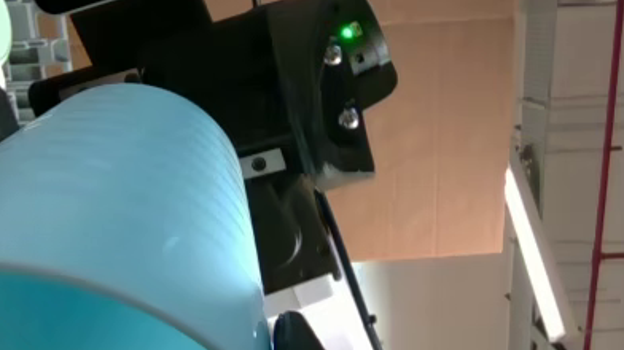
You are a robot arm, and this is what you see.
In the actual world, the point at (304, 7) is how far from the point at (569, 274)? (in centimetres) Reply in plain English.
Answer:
Straight-line distance, the point at (304, 7) to the point at (569, 274): 356.2 centimetres.
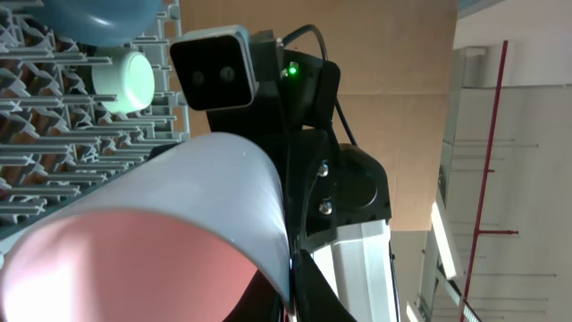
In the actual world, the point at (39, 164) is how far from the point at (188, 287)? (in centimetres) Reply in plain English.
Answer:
Straight-line distance, the point at (39, 164) to the point at (188, 287): 40.6 centimetres.
